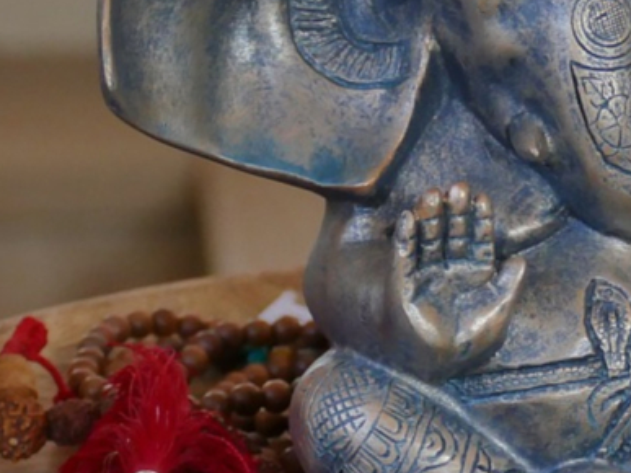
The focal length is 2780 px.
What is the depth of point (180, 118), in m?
0.528
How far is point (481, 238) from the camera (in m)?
0.512
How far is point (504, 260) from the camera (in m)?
0.524
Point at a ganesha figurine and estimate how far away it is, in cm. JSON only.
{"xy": [530, 137], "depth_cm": 51.6}
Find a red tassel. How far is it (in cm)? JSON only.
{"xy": [157, 442], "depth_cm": 56.0}
